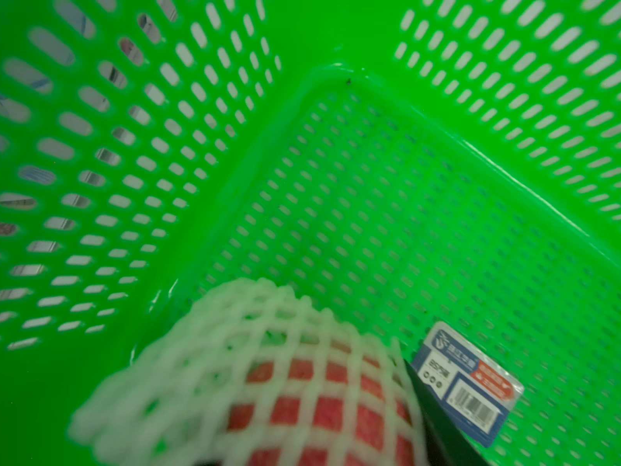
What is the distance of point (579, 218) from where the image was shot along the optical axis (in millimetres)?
129

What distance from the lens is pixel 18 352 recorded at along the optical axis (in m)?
0.091

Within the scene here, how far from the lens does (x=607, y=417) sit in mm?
132

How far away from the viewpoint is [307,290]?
0.128 metres

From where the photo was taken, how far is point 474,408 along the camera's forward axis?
0.419 ft

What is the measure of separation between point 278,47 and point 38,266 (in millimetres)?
112

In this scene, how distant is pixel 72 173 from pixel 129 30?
0.040 m

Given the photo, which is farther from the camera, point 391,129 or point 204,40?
point 391,129

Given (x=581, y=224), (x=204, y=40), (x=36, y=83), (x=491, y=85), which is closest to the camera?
(x=36, y=83)

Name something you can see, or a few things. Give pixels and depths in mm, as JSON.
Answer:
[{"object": "netted apple", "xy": [294, 383], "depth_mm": 63}]

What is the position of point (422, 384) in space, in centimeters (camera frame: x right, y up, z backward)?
(3.2, -4.0, -7.3)

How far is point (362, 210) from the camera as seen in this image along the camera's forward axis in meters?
0.131

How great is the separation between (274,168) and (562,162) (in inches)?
5.35

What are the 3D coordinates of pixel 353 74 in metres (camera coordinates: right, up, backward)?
(0.023, 0.077, -0.132)

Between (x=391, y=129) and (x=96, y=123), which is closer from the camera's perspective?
(x=96, y=123)

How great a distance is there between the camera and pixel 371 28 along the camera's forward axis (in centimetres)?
11.5

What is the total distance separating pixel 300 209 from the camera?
0.426ft
